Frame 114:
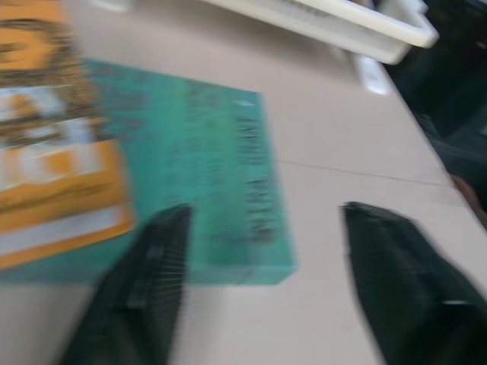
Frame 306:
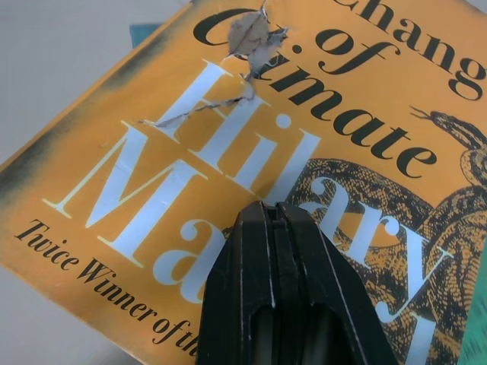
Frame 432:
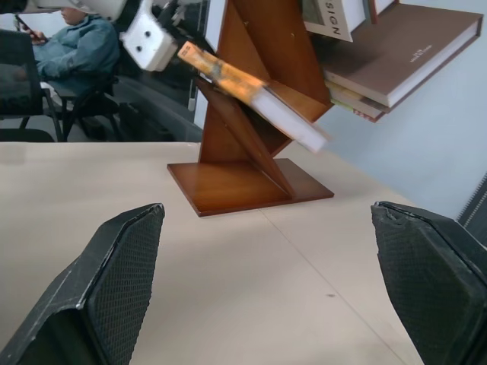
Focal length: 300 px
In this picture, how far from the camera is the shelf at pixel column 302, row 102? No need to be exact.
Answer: 0.52 m.
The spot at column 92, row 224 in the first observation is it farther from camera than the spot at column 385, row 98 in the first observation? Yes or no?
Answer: No.
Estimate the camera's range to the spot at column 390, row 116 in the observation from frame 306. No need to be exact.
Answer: 0.13 m.
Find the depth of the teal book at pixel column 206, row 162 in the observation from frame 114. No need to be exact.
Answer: 0.20 m.
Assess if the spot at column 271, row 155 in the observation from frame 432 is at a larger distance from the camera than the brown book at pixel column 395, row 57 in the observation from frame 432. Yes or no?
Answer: Yes.
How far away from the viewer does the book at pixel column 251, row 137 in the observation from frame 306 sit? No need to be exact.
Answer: 0.12 m.
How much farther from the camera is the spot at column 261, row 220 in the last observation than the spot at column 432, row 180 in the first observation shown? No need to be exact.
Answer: 0.13 m.
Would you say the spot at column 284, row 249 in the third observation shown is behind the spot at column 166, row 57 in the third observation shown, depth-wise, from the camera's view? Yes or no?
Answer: Yes.
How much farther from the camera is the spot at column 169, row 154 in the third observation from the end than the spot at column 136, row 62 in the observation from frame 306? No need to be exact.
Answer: 0.08 m.
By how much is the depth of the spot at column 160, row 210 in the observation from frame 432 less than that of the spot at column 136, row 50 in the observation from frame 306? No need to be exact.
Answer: 0.02 m.
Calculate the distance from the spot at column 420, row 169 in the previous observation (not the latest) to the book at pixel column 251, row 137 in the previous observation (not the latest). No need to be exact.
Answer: 0.07 m.
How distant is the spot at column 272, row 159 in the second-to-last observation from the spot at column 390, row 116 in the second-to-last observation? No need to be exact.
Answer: 0.06 m.
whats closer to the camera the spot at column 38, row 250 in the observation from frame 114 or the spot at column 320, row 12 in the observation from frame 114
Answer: The spot at column 38, row 250 in the observation from frame 114.
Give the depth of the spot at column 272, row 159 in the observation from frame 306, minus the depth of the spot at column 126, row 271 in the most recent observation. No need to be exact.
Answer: 0.04 m.
